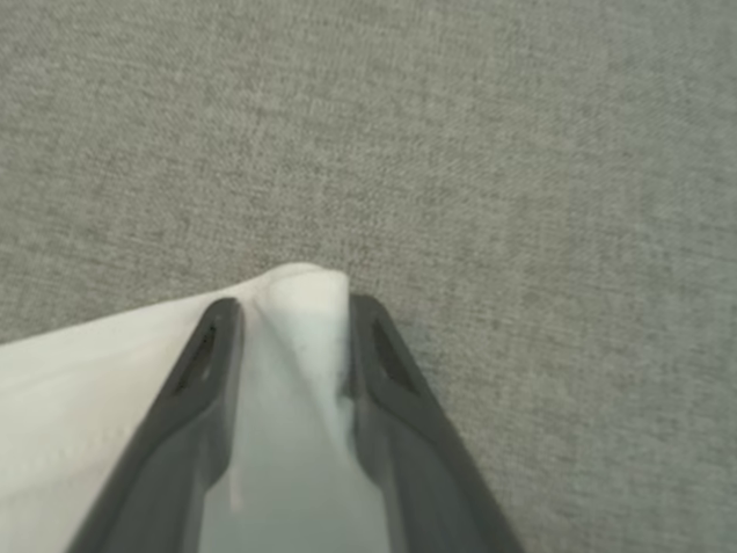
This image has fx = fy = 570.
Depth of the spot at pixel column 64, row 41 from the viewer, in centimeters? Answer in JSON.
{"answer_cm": 10.2}
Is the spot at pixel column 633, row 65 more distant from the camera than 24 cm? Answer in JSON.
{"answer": false}
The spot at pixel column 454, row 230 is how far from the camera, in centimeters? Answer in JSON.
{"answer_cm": 11.2}
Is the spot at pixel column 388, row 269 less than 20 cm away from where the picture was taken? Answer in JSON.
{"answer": true}
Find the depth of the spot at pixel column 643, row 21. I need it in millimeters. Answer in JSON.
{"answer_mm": 138}
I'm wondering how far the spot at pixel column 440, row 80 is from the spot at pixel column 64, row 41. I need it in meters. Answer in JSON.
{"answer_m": 0.076}
